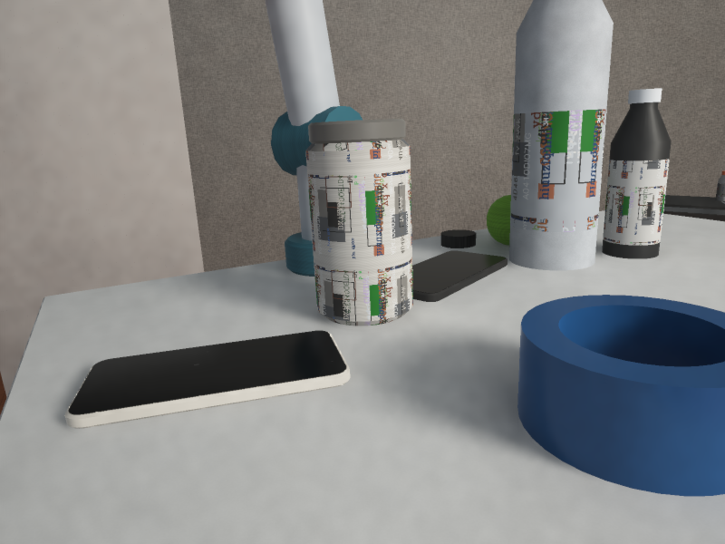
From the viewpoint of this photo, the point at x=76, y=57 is 56.1 inches away.
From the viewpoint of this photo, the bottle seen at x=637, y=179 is 21.0 inches away.
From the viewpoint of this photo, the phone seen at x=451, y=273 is 19.8 inches away.
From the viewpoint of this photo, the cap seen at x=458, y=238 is 24.9 inches away.
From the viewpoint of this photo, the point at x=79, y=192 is 59.0 inches away.
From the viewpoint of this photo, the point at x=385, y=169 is 14.5 inches away.
